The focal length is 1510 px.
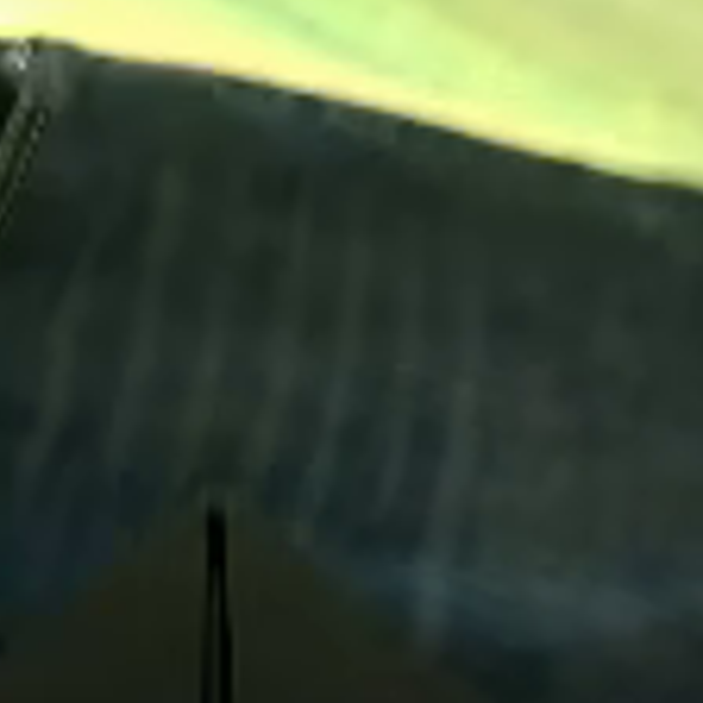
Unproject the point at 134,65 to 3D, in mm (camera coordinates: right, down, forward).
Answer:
(-66, -88, 456)

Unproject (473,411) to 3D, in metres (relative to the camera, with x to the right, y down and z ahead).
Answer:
(0.038, 0.019, 0.484)

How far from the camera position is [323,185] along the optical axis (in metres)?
0.476

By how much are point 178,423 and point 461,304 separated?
0.105 metres

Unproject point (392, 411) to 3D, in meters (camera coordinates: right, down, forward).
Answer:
(0.012, 0.018, 0.472)

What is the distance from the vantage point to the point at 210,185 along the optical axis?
458mm

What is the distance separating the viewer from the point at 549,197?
1.686 ft

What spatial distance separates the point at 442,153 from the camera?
1.633 ft

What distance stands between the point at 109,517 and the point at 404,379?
0.351 ft

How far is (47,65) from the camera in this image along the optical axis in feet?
1.435

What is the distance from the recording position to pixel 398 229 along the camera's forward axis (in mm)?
485

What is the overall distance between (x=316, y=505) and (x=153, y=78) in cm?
13.9

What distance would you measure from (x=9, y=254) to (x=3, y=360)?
31 mm

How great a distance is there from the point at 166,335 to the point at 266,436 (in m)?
0.043

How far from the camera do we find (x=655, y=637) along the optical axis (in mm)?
484

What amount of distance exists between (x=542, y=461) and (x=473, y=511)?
3.1 centimetres

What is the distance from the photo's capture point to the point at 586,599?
477mm

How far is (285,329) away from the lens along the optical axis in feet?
1.514
